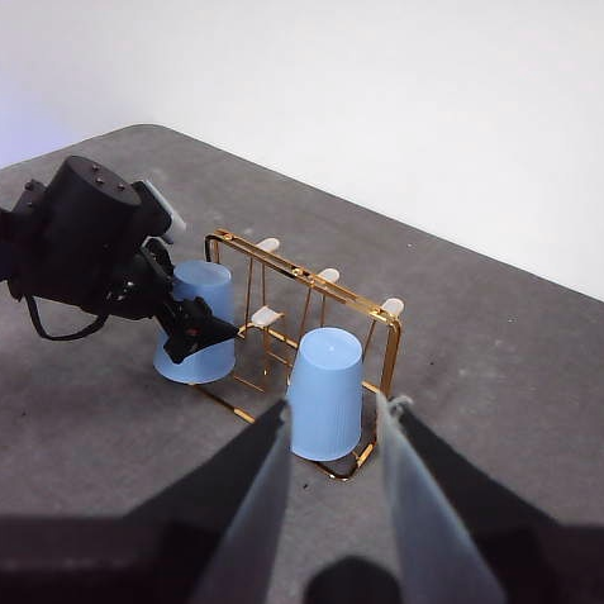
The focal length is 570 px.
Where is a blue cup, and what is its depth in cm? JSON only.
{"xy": [323, 395], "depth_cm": 49.5}
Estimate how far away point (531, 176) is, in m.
0.824
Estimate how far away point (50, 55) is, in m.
1.179
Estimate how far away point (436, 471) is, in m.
0.095
